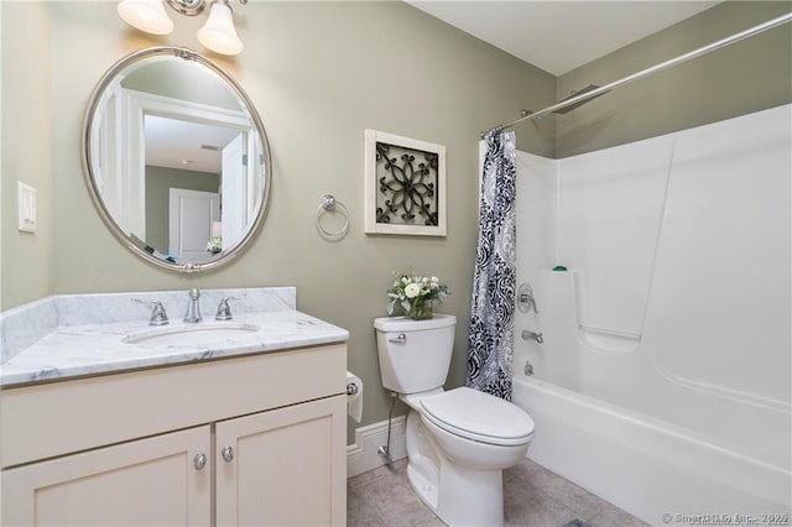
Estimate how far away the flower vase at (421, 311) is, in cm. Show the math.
Edge pixels: (408, 310), (432, 310)
Physical size ≈ 12.5 cm
Size in the image = 432 - 408 = 24 px
Focal length ≈ 340 px
Depth = focal length * physical size / size in the image = 340 * 12.5 / 24 = 177.1 cm
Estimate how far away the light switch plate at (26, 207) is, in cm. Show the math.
Edge pixels: (26, 183), (27, 232)
Physical size ≈ 13.4 cm
Size in the image = sqrt((27 - 26)^2 + (232 - 183)^2) = 49 px
Depth = focal length * physical size / size in the image = 340 * 13.4 / 49 = 93.0 cm
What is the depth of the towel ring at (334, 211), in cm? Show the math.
Edge pixels: (332, 194), (332, 241)
Physical size ≈ 22.0 cm
Size in the image = 241 - 194 = 47 px
Depth = focal length * physical size / size in the image = 340 * 22.0 / 47 = 159.1 cm
